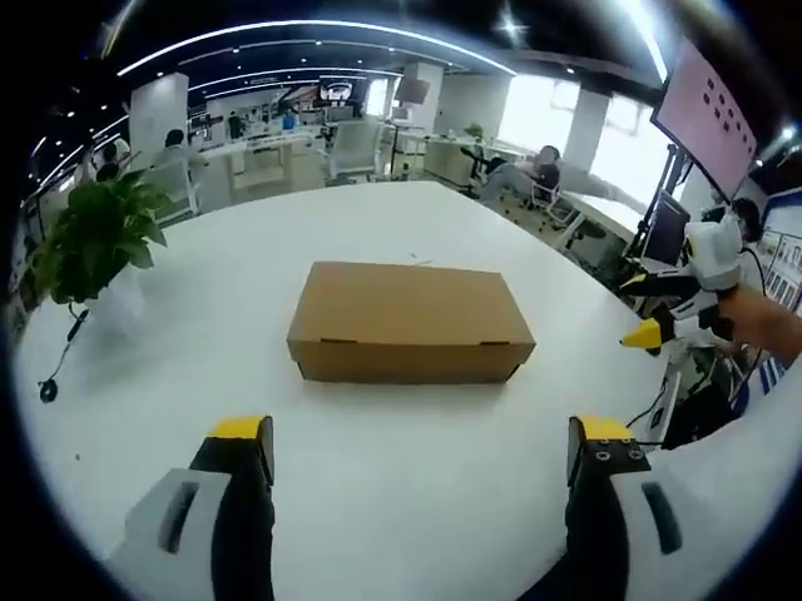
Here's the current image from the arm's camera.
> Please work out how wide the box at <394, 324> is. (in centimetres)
17 centimetres
